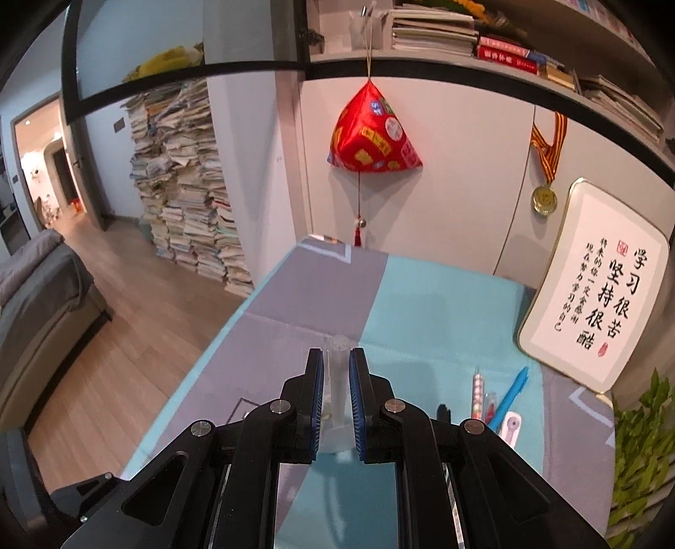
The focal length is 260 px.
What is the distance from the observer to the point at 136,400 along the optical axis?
0.727 m

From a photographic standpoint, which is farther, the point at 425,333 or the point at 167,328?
the point at 167,328

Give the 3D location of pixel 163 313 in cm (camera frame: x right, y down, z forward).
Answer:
(-83.5, 12.3, 106.2)

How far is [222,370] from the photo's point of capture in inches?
11.15

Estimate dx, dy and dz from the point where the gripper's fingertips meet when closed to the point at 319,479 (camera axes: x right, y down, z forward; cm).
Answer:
(-1.6, 14.1, 6.5)

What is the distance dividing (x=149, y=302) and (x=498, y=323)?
1467 mm

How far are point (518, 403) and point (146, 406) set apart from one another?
108.9 centimetres

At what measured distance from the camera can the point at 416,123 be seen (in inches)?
17.19

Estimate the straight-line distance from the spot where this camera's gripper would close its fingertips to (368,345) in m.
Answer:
0.184

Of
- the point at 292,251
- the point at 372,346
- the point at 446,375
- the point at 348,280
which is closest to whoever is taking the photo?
the point at 446,375

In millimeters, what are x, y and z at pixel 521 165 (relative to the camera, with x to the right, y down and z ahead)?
(383, -253, 389)

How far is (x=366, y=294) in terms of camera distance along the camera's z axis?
37.0 centimetres

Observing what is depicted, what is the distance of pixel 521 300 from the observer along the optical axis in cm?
34.1

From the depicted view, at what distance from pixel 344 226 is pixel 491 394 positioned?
1.824 feet

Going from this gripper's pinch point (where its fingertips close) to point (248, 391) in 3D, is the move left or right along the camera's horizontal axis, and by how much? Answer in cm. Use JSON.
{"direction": "left", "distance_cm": 9.9}

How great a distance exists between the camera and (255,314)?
1.144ft

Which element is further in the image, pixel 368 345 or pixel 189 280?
pixel 189 280

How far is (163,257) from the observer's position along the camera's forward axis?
4.640 feet

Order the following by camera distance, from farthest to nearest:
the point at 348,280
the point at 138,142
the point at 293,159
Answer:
the point at 138,142
the point at 293,159
the point at 348,280

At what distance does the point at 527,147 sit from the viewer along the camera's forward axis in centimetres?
35.9

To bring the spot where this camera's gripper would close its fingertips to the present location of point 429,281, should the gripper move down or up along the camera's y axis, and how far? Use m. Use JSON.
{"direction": "up", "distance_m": 0.048}

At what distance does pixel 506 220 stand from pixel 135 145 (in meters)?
1.527

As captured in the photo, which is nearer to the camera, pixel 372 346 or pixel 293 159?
pixel 372 346

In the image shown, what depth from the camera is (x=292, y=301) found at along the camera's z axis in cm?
36.6

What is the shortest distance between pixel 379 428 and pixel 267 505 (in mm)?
42

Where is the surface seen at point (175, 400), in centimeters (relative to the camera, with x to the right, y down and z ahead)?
(-19.1, 13.4, 24.8)

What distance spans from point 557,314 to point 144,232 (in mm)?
2113
